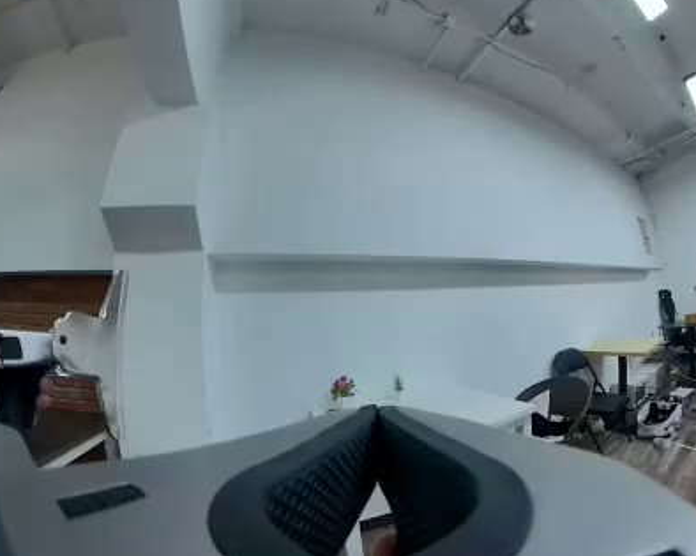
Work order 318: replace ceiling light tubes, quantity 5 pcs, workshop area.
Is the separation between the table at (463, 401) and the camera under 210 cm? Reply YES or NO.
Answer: YES
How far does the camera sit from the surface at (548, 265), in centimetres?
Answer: 177
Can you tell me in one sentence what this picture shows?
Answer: A wide-angle view past dark gripper fingers shows a white-walled room with a white table holding small plants, and chairs and a yellowish table off to the right.
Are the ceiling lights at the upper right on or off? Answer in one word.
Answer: On
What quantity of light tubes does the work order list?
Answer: The work order lists 5 pcs of ceiling light tubes.
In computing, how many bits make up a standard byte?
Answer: Eight bits
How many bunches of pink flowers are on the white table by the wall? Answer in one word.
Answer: One
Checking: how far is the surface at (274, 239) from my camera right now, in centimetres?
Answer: 121
